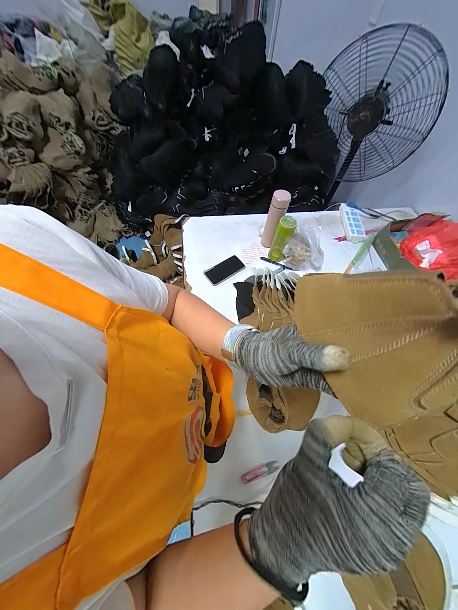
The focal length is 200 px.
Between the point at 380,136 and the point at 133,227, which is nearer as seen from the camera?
the point at 380,136

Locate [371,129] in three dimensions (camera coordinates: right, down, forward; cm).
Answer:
(72.7, -89.4, 102.6)

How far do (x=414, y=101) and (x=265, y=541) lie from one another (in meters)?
1.542

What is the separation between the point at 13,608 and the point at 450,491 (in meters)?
0.724

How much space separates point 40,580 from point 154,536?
0.103 m

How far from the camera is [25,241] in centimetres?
16.7

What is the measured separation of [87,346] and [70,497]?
0.106 metres

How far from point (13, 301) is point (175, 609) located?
0.303 meters

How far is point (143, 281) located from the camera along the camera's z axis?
29.0 centimetres

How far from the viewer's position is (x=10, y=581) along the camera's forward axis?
11.3cm

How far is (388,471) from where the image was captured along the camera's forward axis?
14.7 cm

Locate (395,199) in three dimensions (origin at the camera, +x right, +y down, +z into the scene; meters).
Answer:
(1.031, -0.649, 1.243)

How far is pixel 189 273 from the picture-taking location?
2.703 ft

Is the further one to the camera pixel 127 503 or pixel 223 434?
pixel 223 434

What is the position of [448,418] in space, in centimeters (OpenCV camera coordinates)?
(44.2, 23.0, 40.4)

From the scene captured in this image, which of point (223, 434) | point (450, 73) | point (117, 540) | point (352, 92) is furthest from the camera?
point (352, 92)

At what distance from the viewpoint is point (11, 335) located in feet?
0.455

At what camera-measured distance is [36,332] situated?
15.0 centimetres

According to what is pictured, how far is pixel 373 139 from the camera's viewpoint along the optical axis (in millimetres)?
1057

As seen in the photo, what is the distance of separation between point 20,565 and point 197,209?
69.22 inches

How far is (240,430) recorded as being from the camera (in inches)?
23.70

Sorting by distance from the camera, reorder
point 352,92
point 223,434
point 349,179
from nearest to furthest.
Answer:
point 223,434 < point 352,92 < point 349,179

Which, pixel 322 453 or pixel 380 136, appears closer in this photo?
pixel 322 453
